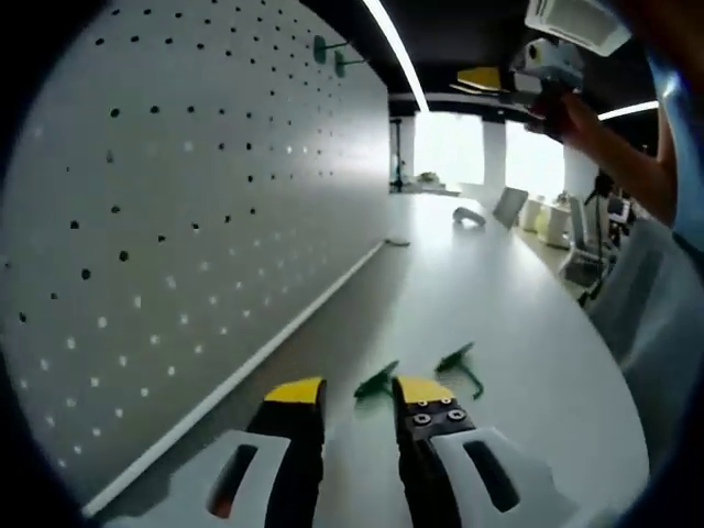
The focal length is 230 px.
Q1. Q: distance between the spot at (295, 146) and the spot at (475, 187) in mm?
A1. 5620 mm

Q2. Which is closer to the camera if you compare the spot at (295, 146) and the spot at (492, 111)?
A2. the spot at (295, 146)

Q3. Tell me how far into the scene the spot at (287, 428) sits, measured from the camera. (Unit: mm)
A3. 65 mm

Q4. Looking at this photo, what's the depth of the spot at (483, 363) in mm?
A4. 177 mm

Q5. What's the range from the camera to the spot at (404, 143) in mm?
A5. 4717 mm

Q6. Compared with the spot at (241, 305), is the spot at (475, 187) closer to the camera? Write 1 for yes and 0 for no.
A6. 0

Q7. how far between the spot at (404, 143) and the spot at (287, 428)
(Unit: mm)
A7. 5604 mm

